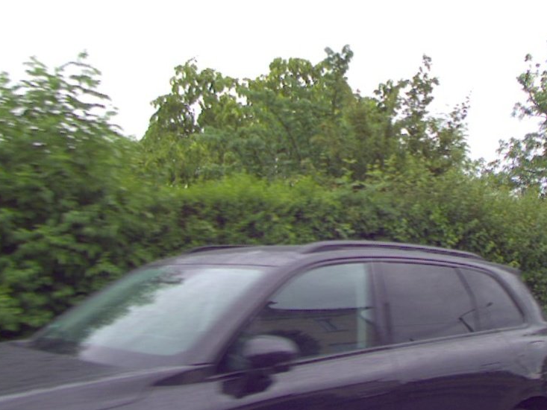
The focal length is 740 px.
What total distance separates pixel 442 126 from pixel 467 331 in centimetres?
922

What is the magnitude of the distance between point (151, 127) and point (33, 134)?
19.0 meters

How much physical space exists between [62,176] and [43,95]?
93 centimetres

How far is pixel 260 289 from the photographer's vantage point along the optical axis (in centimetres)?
331

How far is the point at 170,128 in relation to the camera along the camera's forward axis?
83.3 ft

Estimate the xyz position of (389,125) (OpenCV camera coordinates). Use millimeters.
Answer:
(1851, -1196, 11860)

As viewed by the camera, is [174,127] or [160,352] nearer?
[160,352]

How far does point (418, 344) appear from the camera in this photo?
12.6 ft

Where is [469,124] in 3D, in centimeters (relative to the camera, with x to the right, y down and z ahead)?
(348, -137, 1330)

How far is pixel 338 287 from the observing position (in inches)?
141

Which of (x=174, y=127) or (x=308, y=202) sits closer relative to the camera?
(x=308, y=202)

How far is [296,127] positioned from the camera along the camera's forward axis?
13.5 metres

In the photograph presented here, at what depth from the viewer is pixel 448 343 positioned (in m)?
3.96

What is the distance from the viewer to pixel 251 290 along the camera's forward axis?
326 centimetres

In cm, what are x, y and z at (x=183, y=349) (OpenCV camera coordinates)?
(-37, 58, 303)

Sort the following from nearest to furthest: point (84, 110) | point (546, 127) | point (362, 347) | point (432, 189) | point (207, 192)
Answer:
1. point (362, 347)
2. point (84, 110)
3. point (207, 192)
4. point (432, 189)
5. point (546, 127)

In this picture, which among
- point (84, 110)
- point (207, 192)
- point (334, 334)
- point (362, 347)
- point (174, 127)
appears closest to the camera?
point (362, 347)

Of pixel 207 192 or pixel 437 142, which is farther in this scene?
pixel 437 142

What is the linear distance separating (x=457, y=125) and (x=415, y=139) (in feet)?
3.03

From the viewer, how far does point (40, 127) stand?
6.78 meters

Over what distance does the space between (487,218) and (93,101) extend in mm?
5926

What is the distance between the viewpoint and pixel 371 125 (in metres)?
12.2

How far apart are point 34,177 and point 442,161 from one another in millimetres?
7318
